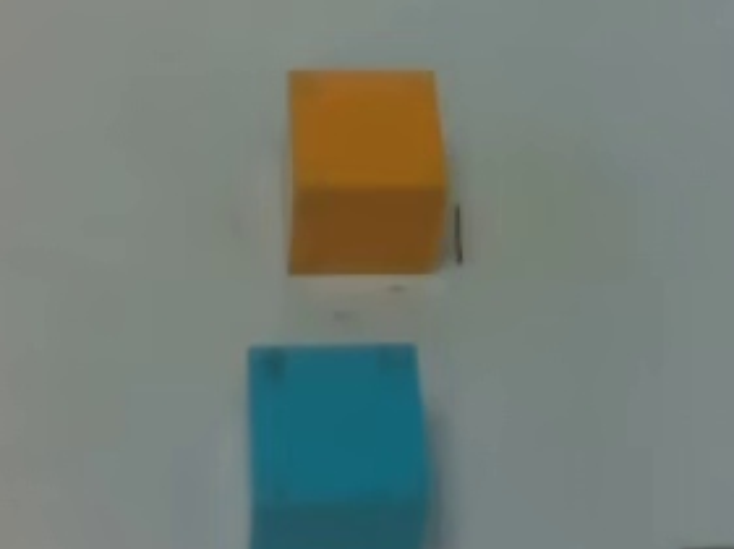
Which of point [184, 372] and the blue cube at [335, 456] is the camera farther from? Point [184, 372]
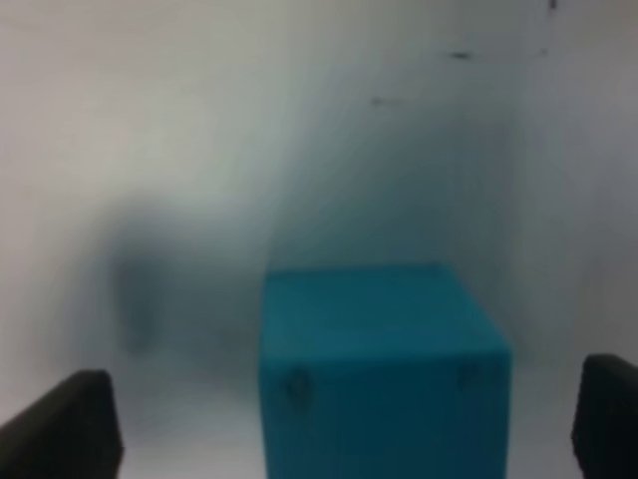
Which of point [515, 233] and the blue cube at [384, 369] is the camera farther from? Point [515, 233]
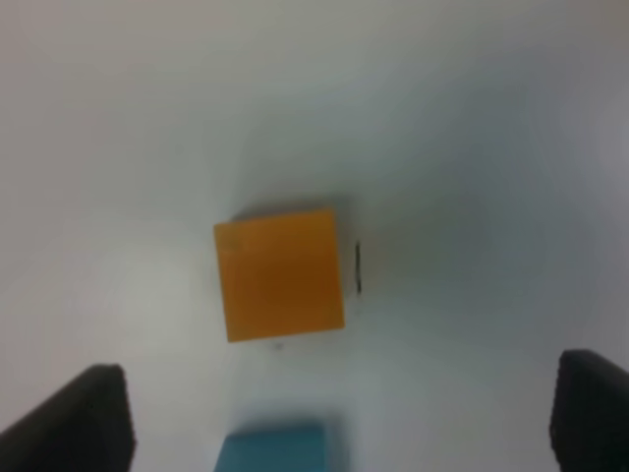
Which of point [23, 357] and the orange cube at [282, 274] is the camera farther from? Point [23, 357]
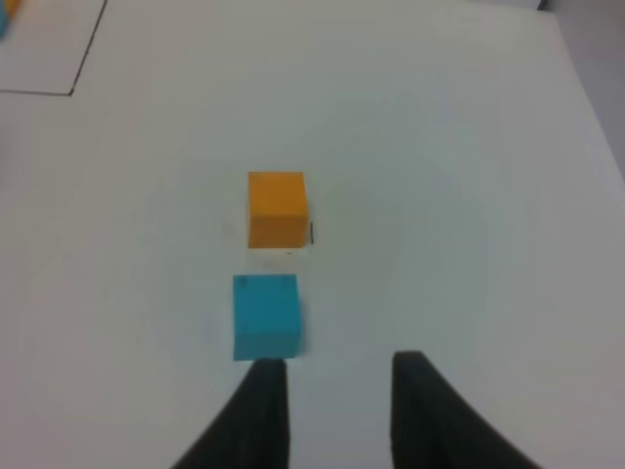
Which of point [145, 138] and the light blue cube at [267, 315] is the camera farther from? Point [145, 138]
